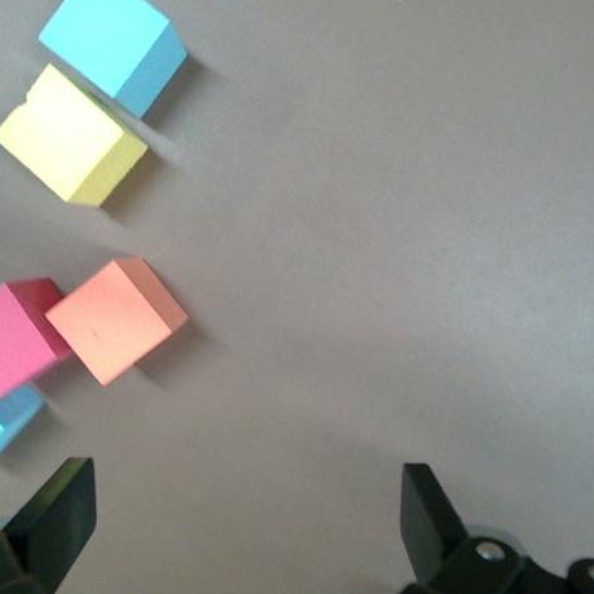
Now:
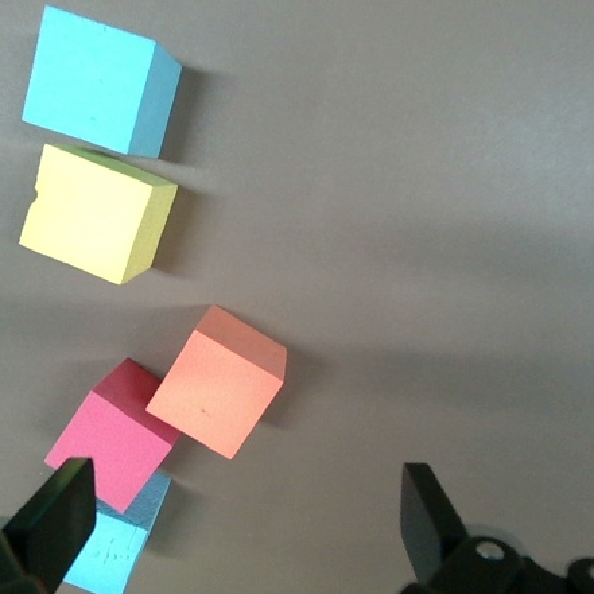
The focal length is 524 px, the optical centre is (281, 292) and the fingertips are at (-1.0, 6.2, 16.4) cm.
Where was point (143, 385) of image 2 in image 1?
[51, 299]
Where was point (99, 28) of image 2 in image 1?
out of view
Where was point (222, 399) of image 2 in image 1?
[114, 328]
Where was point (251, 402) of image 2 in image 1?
[138, 339]
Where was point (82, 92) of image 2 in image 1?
[96, 36]
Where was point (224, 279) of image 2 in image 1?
[157, 239]
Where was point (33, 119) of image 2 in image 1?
[46, 41]
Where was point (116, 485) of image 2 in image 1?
out of view
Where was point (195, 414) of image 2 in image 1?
[87, 334]
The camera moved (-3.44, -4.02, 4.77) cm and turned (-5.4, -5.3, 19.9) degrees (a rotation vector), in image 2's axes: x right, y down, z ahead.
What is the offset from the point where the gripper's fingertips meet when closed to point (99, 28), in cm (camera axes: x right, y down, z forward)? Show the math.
Match in image 1: out of view, so can't triangulate
Estimated depth: about 26.3 cm
Right of the camera: about -9.3 cm
Down from the camera: about -13.4 cm
Offset = (right, down, depth) - fingertips = (-9.3, -13.4, 26.3) - (-1.0, 6.2, 16.4) = (-8.3, -19.6, 9.9) cm
Would the fingertips close on that exact spot? no
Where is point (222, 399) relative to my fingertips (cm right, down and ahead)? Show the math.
Match in image 1: (114, 328)
Lens distortion: small
Corrected for the turn = (114, 328) rotated by (5.4, 5.3, -19.9) degrees = (179, 324)
Disparity in y = 324 - 399 = -75 px
Pixels from centre = 324 - 292 = 32 px
Depth = (focal length * move down - pixels from centre * move ahead) / disparity = (524 * (-4.02) - 32 * 4.77) / (-75) = (-2106.48 - 152.64) / (-75) = -2259.12 / (-75) = 30.1 cm
Right of the camera = (x - centre x) * depth / focal length = (222 - 281) * 30.1 / 524 = -3.4 cm
Down from the camera = (y - centre y) * depth / focal length = (399 - 292) * 30.1 / 524 = 6.1 cm
Offset = (right, down, depth) - fingertips = (-3.4, 6.1, 30.1) - (-1.0, 6.2, 16.4) = (-2.4, -0.1, 13.7) cm
Would the fingertips close on that exact spot? no
